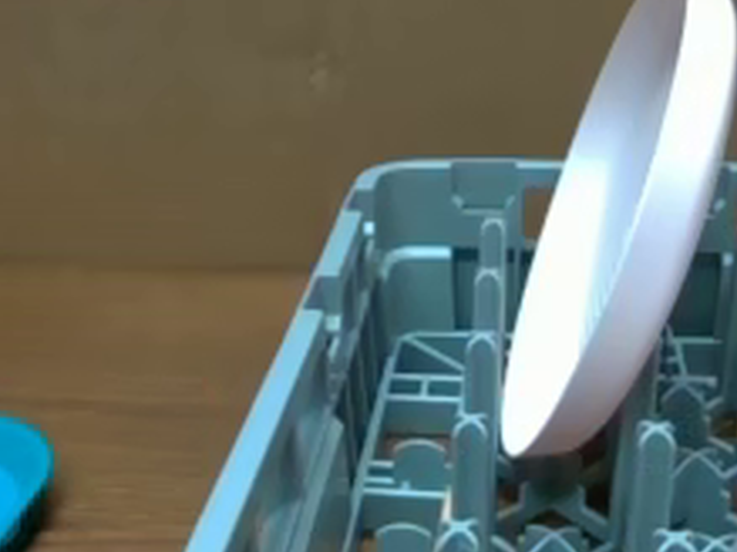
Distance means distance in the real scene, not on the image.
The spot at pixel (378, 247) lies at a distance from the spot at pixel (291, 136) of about 14.9 centimetres.
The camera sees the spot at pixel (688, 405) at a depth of 43.9 centimetres.
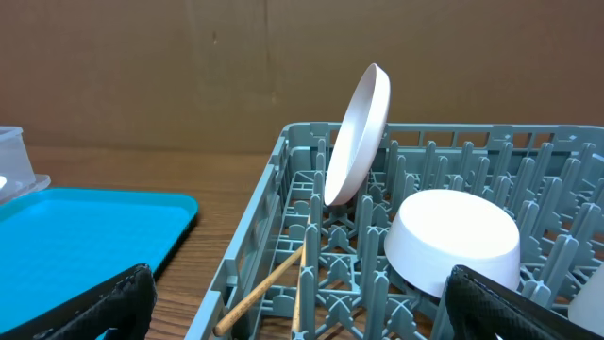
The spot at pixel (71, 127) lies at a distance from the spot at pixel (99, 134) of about 7.1 centimetres.
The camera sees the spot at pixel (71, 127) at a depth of 69.6 centimetres.
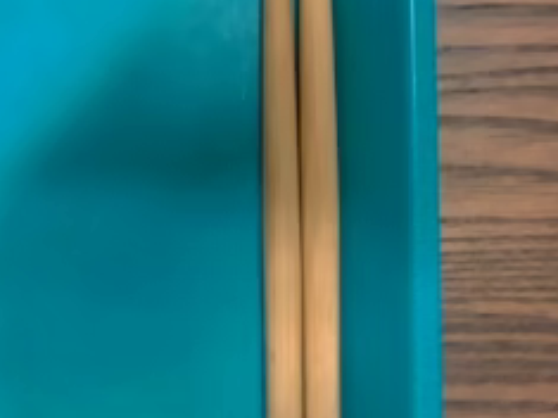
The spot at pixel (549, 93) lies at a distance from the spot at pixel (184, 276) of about 7.9 centimetres.
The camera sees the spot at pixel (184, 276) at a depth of 15.7 centimetres.
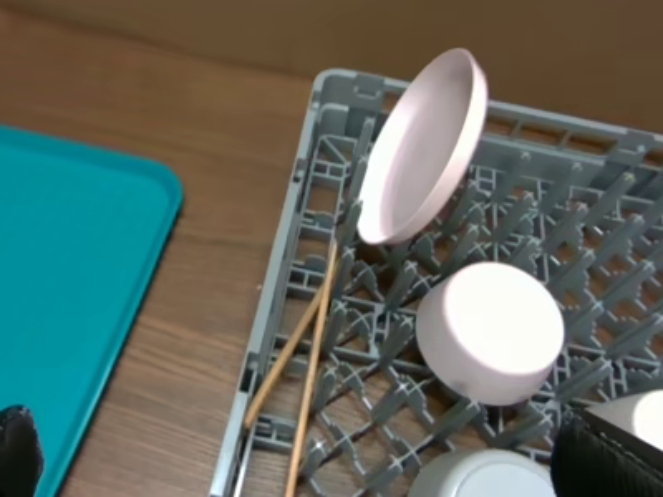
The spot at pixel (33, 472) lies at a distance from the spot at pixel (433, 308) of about 37.4 centimetres.
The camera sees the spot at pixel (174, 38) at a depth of 67.8 centimetres.
